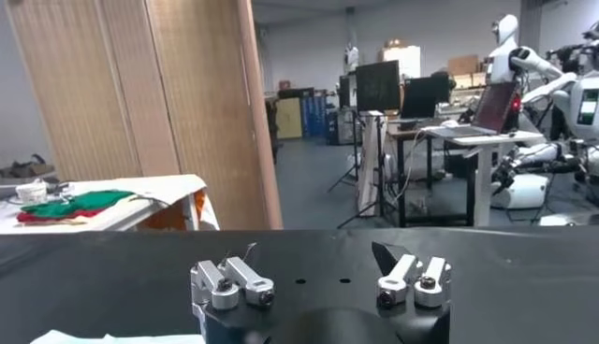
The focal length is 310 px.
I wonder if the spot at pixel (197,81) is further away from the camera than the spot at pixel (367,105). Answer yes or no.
no
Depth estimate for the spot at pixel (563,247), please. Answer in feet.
1.6 ft
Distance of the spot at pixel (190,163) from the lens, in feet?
6.3 ft
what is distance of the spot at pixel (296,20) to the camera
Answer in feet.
20.0 ft
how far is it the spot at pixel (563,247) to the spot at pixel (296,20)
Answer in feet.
21.3 ft
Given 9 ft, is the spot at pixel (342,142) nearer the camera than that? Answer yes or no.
no
